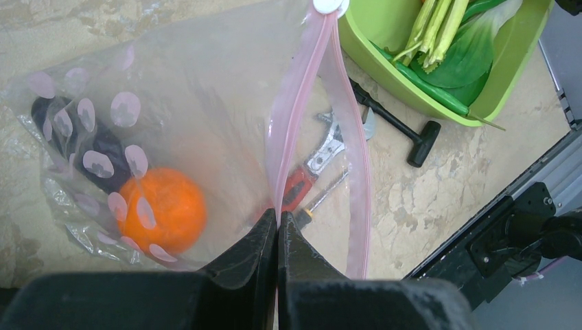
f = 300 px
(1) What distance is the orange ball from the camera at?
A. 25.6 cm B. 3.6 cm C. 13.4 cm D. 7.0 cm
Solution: A. 25.6 cm
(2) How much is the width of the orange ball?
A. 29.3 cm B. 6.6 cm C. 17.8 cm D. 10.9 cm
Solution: B. 6.6 cm
